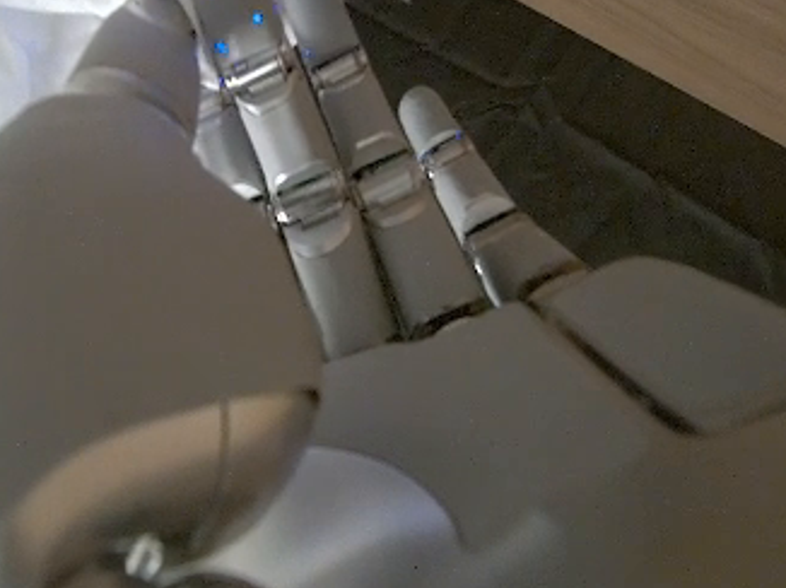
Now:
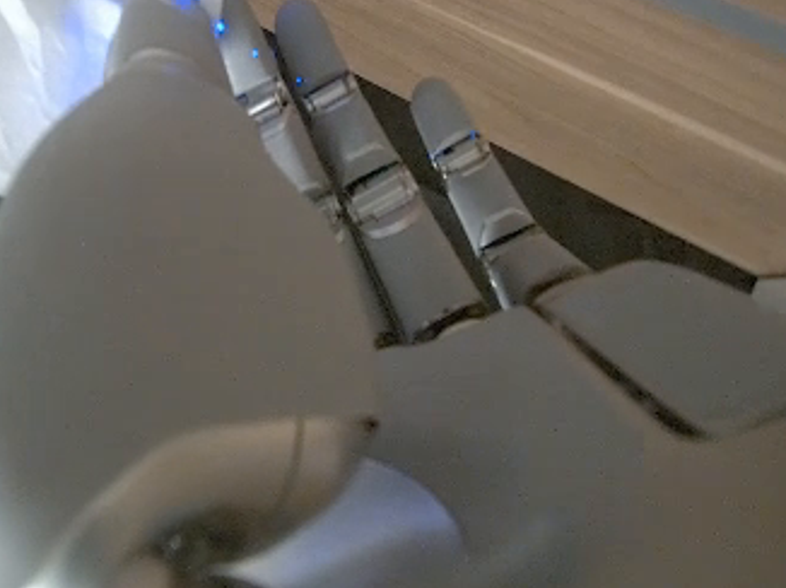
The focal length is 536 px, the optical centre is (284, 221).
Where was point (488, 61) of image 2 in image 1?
out of view
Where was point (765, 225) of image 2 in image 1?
out of view
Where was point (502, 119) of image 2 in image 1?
out of view
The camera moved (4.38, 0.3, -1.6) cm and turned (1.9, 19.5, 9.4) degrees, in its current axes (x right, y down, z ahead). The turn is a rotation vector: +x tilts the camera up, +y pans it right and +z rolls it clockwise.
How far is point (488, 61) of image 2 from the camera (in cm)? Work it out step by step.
Match in image 1: out of view, so can't triangulate
Depth by eye ≈ 40.2 cm
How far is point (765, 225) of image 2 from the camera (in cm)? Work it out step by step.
Match in image 1: out of view, so can't triangulate
Depth by eye ≈ 40.0 cm
